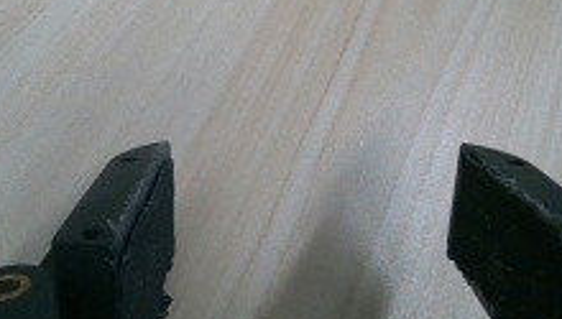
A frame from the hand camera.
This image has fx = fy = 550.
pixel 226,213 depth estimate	5 inches
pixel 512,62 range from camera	6 inches
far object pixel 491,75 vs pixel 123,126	Pixel 491,75
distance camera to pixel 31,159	4 inches
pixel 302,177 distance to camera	5 inches
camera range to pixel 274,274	5 inches
